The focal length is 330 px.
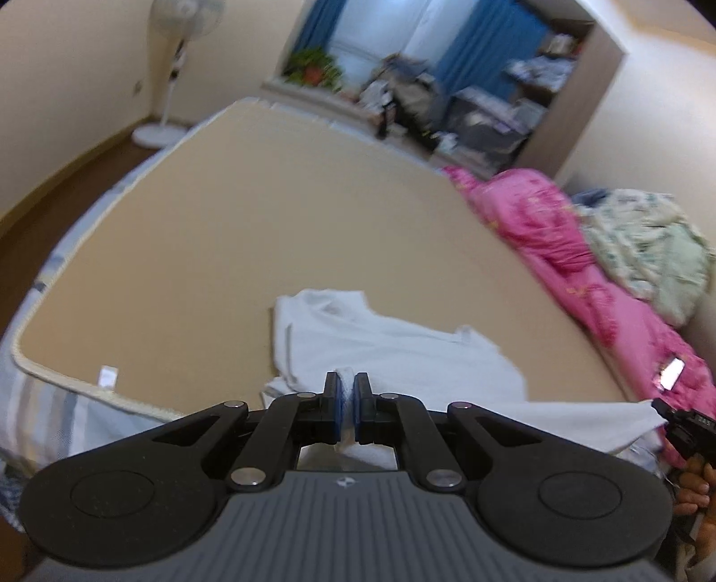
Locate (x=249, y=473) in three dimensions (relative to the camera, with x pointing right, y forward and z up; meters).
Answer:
(-0.021, 0.060, -0.037)

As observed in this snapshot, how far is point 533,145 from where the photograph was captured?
224.9 centimetres

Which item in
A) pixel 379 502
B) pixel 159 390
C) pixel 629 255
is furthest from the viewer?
pixel 629 255

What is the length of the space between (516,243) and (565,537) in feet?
4.98

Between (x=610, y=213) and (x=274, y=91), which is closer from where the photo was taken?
(x=610, y=213)

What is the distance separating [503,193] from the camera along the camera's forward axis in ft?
4.82

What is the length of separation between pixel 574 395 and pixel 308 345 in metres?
0.74

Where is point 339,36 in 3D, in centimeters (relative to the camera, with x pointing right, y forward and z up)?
(-8.4, 236.7, 233.1)

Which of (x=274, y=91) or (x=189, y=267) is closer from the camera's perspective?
(x=189, y=267)

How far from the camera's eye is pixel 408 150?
7.504 ft

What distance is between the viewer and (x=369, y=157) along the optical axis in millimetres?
1400

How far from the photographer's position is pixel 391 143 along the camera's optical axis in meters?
2.25

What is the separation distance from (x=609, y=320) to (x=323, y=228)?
42.63 inches

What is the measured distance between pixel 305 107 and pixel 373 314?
211.7 cm

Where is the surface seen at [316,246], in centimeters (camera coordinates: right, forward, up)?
(-6.9, 69.7, 10.2)

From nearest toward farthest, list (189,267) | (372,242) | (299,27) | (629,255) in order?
(189,267), (372,242), (629,255), (299,27)

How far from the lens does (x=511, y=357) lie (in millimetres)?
712

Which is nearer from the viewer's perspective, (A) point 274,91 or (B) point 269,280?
(B) point 269,280

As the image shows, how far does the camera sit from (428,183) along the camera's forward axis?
4.947 ft

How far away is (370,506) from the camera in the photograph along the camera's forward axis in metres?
0.05

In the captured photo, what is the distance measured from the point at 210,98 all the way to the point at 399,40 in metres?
1.79

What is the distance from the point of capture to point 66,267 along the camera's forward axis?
0.39 metres

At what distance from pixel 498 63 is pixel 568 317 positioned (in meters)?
2.64
